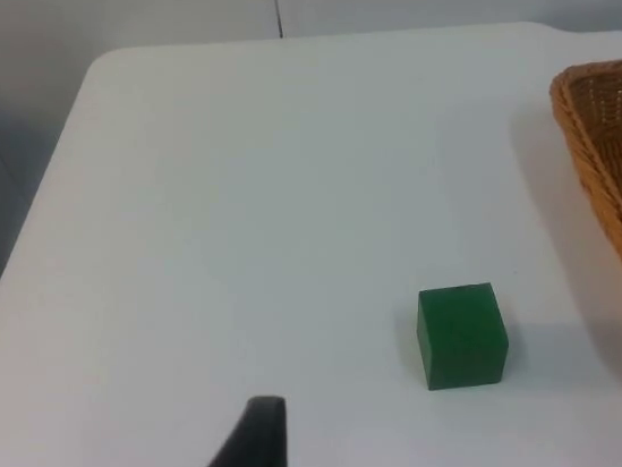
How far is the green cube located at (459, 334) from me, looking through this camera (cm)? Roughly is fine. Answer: The depth is 44cm.
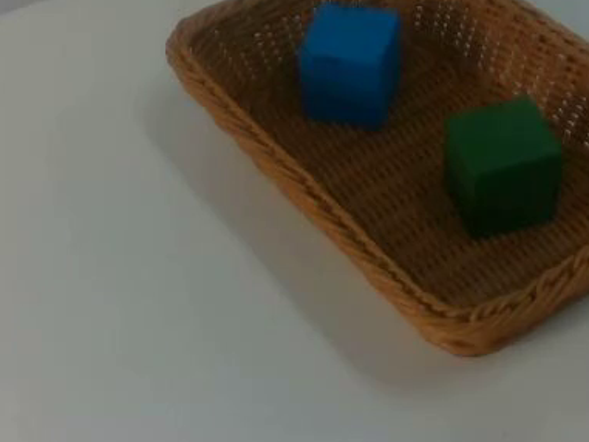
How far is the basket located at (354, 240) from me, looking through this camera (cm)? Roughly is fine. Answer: The depth is 45cm.
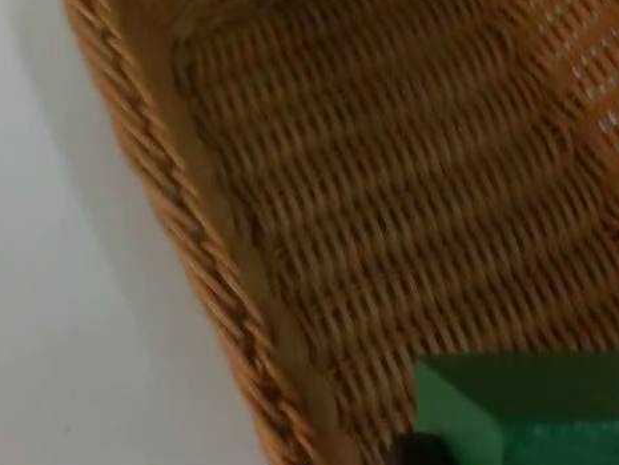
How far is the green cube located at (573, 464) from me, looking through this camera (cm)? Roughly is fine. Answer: The depth is 9cm.
